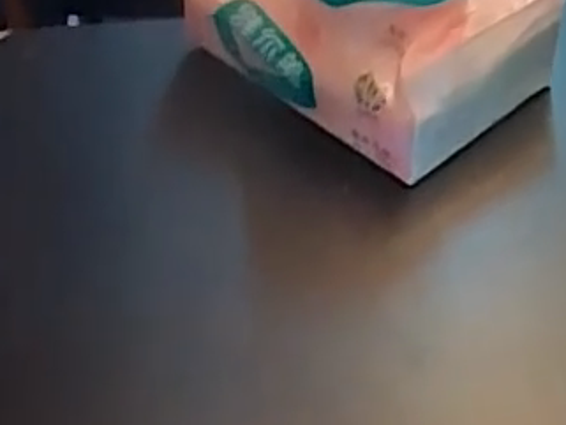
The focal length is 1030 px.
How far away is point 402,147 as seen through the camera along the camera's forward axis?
0.386m

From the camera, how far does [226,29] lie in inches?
17.02

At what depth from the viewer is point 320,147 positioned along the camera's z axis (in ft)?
1.392

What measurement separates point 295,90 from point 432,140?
0.062m

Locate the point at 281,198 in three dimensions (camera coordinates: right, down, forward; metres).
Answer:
(0.000, -0.006, 0.437)

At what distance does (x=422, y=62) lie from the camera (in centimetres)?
37.8

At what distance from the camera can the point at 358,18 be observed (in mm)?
399

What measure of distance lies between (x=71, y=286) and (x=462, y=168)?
0.206 m

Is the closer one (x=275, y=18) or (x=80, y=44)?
(x=275, y=18)

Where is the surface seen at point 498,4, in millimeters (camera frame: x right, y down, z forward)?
(83, -80, 392)

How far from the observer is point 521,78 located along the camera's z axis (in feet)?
1.374

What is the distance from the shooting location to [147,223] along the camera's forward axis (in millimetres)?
488

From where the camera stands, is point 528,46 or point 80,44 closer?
point 528,46

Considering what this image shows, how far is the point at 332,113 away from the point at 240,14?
0.057 m

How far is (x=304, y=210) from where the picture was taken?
427mm

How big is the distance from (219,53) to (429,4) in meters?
0.103

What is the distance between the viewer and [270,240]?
43.9 centimetres

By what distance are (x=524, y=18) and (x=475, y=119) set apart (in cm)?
4.4

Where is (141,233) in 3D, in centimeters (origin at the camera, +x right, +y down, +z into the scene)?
(-6.5, 0.9, 48.6)
